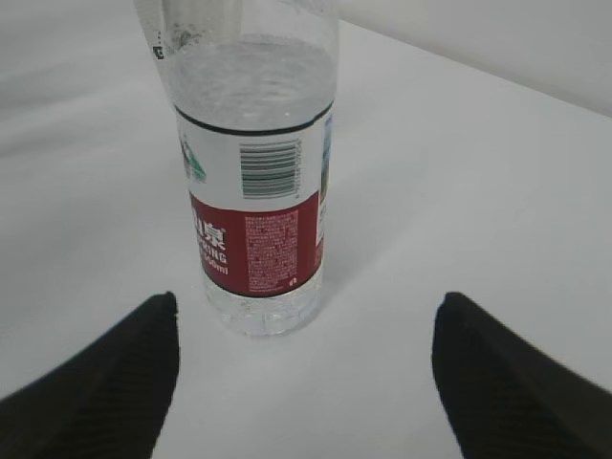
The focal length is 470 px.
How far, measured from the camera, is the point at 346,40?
55.8 cm

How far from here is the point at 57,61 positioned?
0.493 metres

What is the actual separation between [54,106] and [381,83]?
30.6 centimetres

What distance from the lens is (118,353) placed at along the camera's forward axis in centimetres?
8.4

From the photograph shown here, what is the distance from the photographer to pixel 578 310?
26.4 centimetres

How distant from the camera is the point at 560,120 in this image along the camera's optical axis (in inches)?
16.79

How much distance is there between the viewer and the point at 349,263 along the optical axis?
28.6 centimetres

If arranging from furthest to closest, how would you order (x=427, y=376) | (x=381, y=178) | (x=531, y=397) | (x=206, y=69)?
(x=381, y=178)
(x=427, y=376)
(x=206, y=69)
(x=531, y=397)

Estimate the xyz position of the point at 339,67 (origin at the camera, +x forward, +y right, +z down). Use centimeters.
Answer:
(50.2, 3.4, -15.5)

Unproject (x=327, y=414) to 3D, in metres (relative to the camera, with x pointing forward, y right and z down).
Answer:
(0.214, 0.009, 0.092)

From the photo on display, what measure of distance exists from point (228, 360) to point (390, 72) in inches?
14.37

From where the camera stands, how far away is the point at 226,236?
0.197 metres

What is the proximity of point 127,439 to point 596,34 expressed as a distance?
0.488 meters

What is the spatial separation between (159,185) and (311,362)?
0.583ft

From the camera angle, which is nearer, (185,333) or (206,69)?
(206,69)

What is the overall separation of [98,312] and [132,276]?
0.028 m

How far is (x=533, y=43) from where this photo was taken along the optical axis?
46.7 centimetres

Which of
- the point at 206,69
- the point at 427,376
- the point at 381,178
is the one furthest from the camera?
the point at 381,178

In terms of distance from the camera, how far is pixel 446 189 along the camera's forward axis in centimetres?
34.4

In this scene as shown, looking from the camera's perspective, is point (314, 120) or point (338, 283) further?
point (338, 283)

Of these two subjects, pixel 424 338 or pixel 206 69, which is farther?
pixel 424 338

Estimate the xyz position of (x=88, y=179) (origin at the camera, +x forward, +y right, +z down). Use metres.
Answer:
(0.344, -0.160, -0.024)
